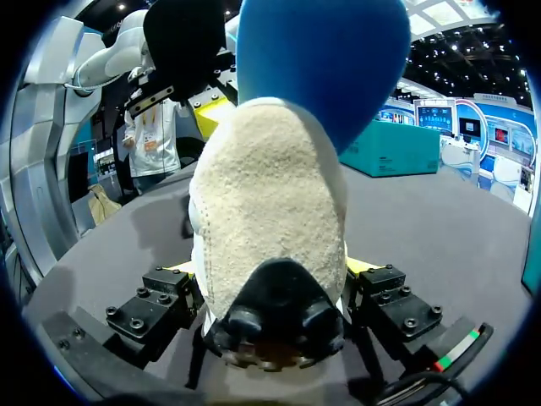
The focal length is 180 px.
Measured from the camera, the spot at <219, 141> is 6 centimeters away.
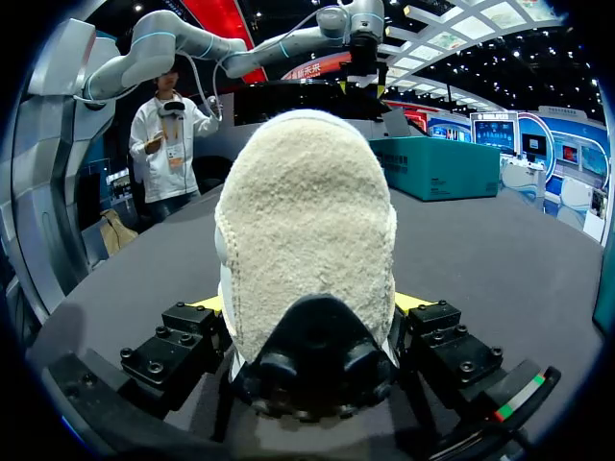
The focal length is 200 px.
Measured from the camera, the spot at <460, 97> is 454 centimeters away.
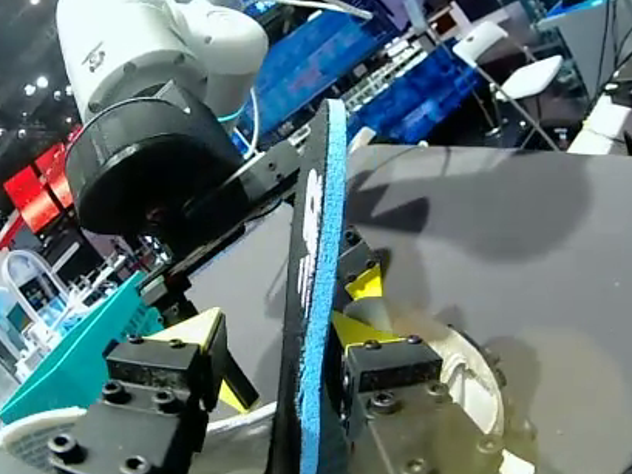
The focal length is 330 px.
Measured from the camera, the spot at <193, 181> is 15 centimeters away.
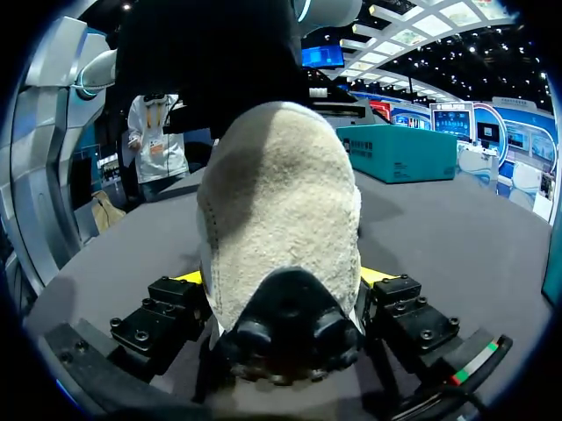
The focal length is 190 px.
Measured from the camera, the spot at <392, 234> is 20 centimeters away.
